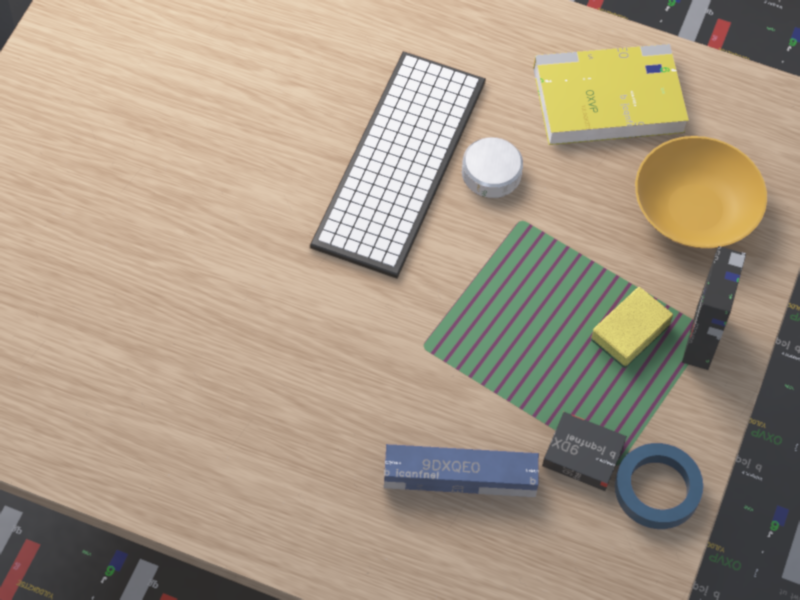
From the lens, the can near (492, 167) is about 2.63m away.
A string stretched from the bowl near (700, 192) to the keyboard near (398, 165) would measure 0.43m.
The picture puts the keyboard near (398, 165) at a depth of 2.65m.
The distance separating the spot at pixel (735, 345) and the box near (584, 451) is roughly 0.28m.
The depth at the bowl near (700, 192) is 2.66m.
